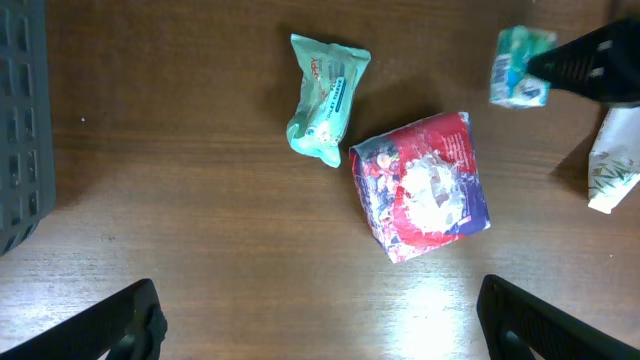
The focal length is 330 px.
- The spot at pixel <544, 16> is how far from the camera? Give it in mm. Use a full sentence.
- The estimated depth of the spot at pixel <544, 16> from the camera is 372 millimeters.
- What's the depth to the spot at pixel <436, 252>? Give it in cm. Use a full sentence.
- The spot at pixel <436, 252> has a depth from the camera of 40.8 centimeters.
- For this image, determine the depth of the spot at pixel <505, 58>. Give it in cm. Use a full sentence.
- The spot at pixel <505, 58> lies at roughly 33.1 centimeters from the camera.
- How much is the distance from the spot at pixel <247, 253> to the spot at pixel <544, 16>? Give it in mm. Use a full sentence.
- The real-world distance between the spot at pixel <247, 253> and the spot at pixel <544, 16> is approximately 440 millimeters.
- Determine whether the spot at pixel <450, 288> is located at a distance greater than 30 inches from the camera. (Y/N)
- N
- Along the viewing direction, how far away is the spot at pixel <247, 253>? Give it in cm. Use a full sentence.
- The estimated depth of the spot at pixel <247, 253> from the camera is 37.6 centimeters.
